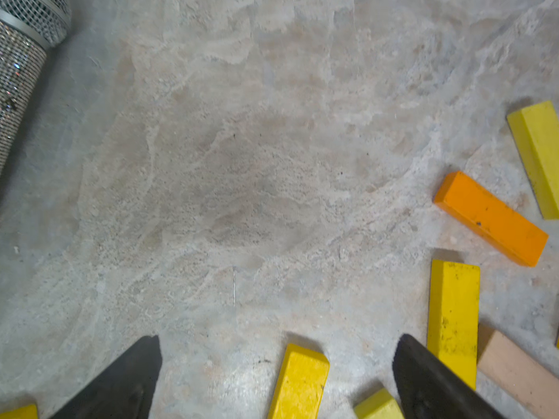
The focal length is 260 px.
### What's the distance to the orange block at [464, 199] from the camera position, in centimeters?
20.0

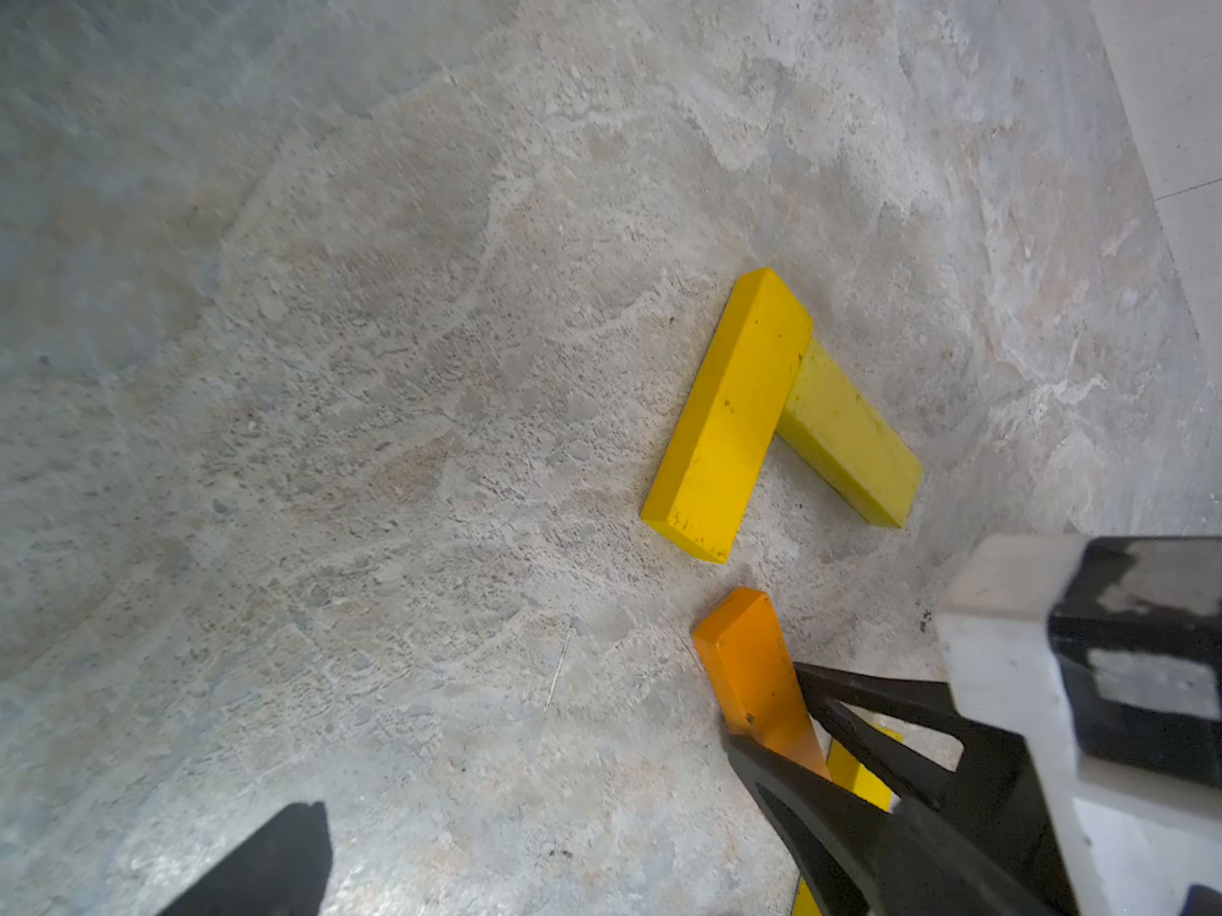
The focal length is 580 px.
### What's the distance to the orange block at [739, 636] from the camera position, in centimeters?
19.3

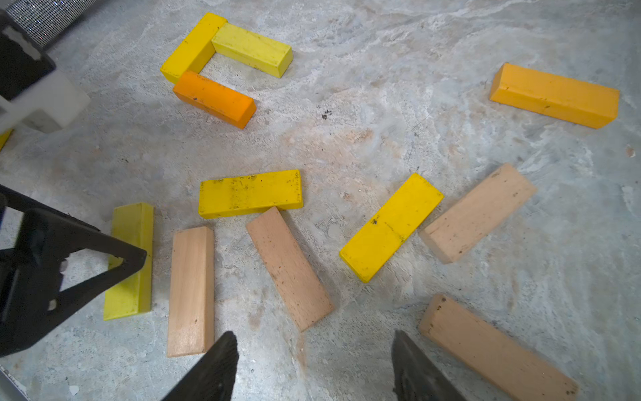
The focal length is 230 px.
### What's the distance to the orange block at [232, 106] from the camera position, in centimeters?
22.6

